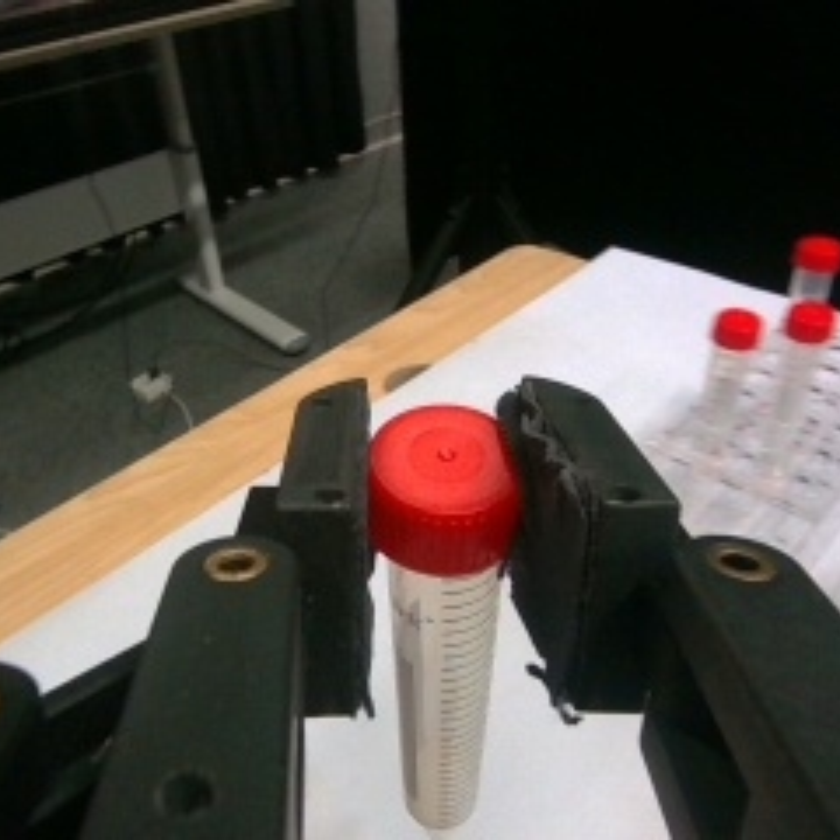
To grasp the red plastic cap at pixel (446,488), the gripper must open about 1.6 centimeters.
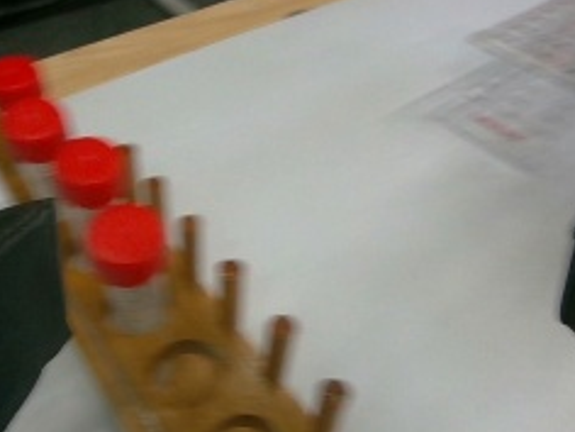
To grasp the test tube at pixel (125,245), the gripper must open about 1.8 centimeters.
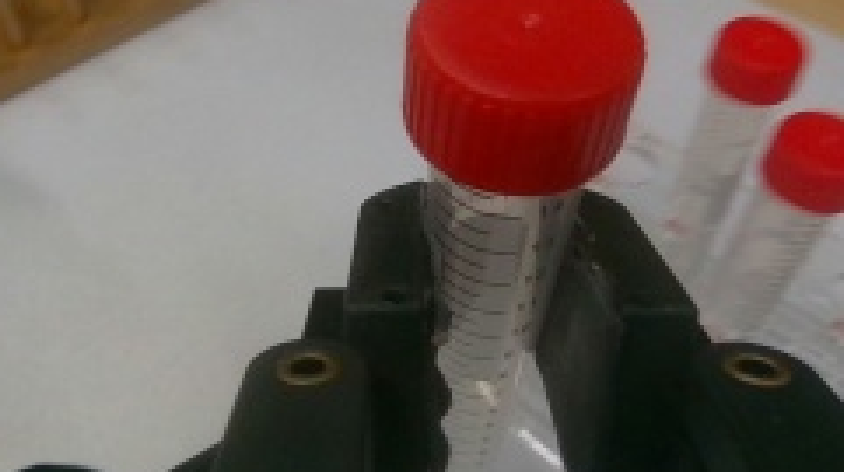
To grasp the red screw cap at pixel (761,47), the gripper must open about 1.9 centimeters.
